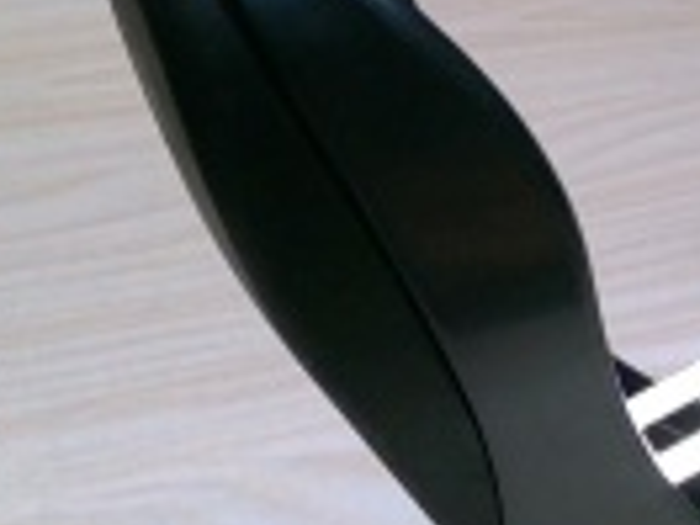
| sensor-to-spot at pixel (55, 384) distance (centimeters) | 30.6 |
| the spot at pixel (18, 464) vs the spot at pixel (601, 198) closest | spot at pixel (18, 464) |
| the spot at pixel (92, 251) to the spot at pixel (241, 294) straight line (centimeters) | 4.5 |
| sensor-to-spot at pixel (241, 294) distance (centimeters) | 33.4 |
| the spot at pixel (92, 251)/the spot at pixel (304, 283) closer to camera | spot at pixel (304, 283) |
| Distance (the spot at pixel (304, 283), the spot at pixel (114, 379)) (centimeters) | 23.7 |
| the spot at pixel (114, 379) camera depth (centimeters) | 31.0 |
